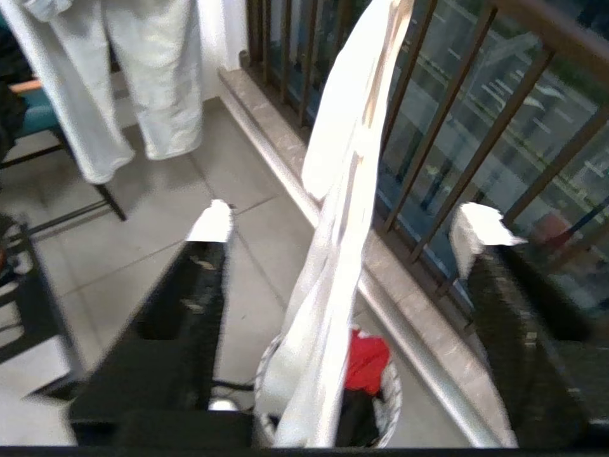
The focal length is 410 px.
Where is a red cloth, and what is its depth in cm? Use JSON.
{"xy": [369, 353], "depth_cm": 105.1}
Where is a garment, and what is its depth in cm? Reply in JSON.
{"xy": [149, 27], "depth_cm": 94.0}
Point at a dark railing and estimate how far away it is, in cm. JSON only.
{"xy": [543, 129], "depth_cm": 70.5}
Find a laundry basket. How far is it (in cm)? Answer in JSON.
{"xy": [386, 408], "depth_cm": 100.8}
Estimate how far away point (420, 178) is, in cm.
106.1
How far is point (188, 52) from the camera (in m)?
1.02
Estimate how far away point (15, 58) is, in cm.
110.0
